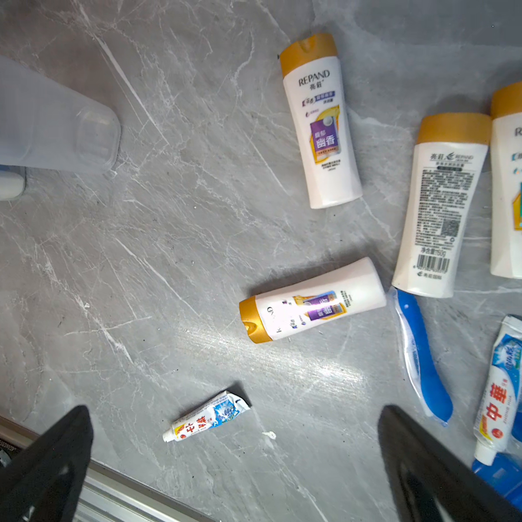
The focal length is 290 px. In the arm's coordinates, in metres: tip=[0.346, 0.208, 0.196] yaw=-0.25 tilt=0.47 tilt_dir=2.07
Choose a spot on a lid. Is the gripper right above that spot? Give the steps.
Lid: at (314, 48)
Going straight down, the gripper lands at: (298, 296)
Offset right in the image ≈ 0.007 m
Offset up in the image ≈ 0.179 m
Image right, in the arm's axes = (cos(yaw), sin(yaw)) = (cos(-0.25), sin(-0.25)) = (0.969, -0.247)
Image up, in the arm's axes = (-sin(yaw), cos(yaw)) = (0.247, 0.969)
Move = offset right × image right + offset up × image up = 0.007 × (0.969, -0.247) + 0.179 × (0.247, 0.969) = (0.051, 0.172) m
Goal = tip + move = (0.346, 0.208) + (0.051, 0.172) = (0.397, 0.380) m
Distance to move = √(0.051² + 0.172²) = 0.179 m
Lined up (within 0.02 m)? 0.179 ≥ 0.02, so no
